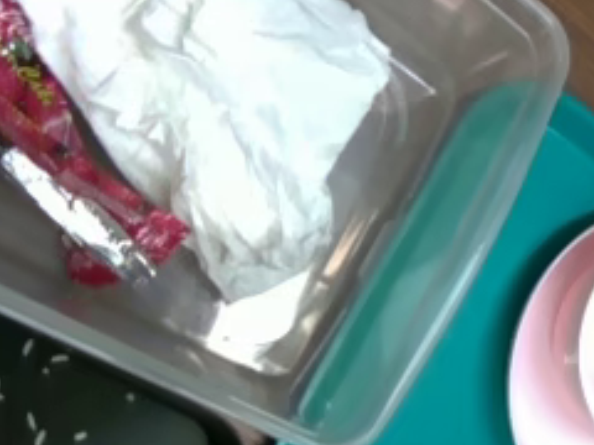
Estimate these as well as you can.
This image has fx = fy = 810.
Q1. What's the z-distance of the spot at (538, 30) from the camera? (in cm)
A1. 29.5 centimetres

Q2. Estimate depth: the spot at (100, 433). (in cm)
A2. 35.7 centimetres

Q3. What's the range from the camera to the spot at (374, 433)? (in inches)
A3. 10.5 inches

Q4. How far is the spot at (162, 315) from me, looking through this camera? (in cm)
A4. 36.0 centimetres

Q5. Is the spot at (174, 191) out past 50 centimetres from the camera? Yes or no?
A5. no

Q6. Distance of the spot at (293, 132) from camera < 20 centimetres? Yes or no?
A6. no

